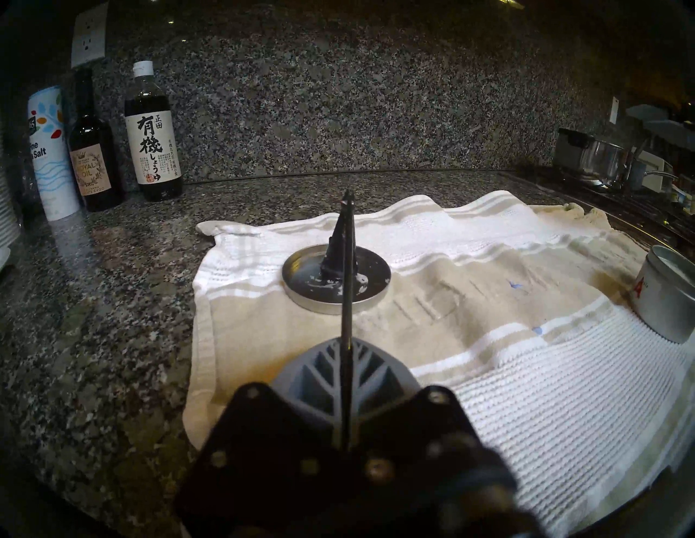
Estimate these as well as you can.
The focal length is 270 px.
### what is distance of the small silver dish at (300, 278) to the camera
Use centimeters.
19.5 cm

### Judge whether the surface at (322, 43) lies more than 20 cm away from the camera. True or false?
true

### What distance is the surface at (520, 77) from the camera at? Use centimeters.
56.9 cm

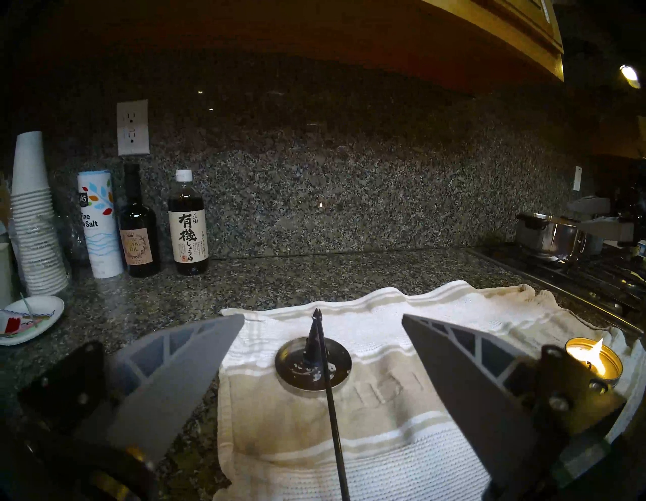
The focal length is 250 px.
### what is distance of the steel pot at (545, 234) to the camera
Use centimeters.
54.2 cm

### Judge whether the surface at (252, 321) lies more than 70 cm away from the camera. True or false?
false

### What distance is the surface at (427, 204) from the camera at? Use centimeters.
67.4 cm

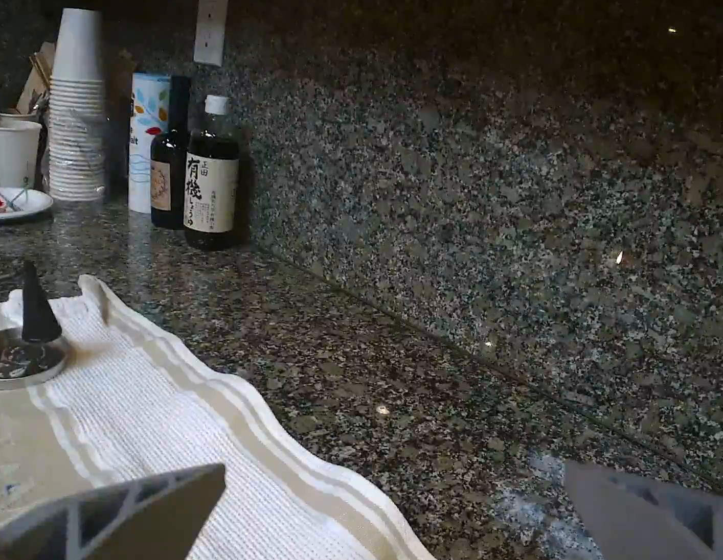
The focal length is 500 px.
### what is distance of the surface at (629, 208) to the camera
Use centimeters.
41.8 cm

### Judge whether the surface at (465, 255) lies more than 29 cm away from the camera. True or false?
true

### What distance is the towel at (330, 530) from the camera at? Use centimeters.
27.9 cm

